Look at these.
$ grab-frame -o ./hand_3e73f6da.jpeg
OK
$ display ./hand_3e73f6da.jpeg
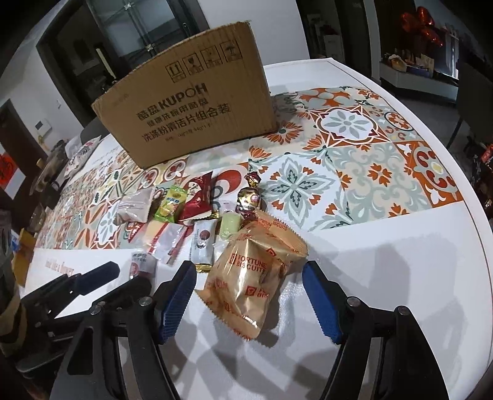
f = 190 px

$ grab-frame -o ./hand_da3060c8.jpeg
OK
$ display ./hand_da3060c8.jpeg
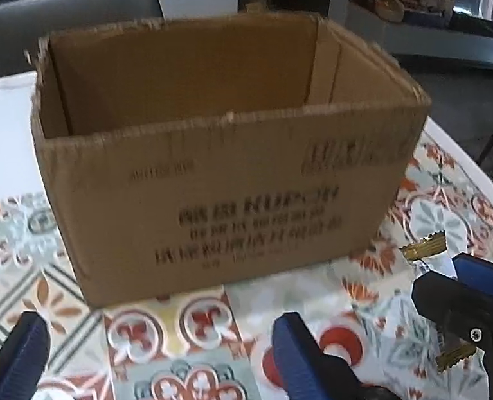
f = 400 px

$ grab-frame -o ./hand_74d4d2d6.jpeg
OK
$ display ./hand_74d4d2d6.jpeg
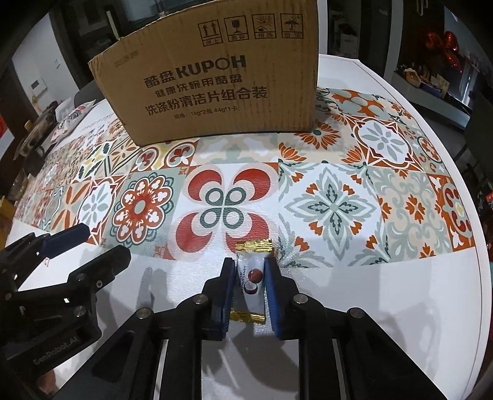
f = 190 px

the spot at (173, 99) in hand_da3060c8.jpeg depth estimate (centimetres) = 32
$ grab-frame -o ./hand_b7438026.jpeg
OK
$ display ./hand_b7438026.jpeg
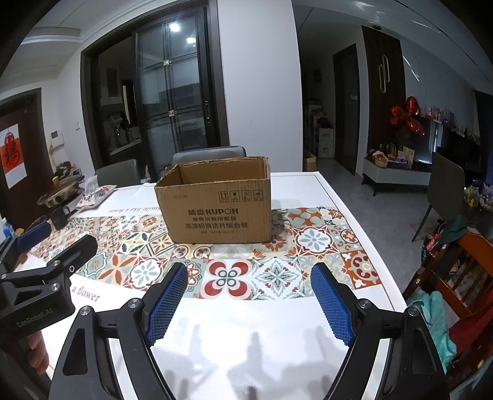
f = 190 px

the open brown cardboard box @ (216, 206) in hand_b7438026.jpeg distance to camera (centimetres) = 36
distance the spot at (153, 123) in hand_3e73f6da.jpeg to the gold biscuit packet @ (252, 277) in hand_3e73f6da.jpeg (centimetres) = 22
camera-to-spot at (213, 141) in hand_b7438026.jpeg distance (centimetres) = 152
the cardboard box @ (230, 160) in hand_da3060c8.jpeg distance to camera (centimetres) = 20
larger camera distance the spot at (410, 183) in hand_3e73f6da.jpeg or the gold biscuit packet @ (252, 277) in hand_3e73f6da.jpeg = spot at (410, 183) in hand_3e73f6da.jpeg
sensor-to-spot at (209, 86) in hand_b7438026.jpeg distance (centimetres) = 127
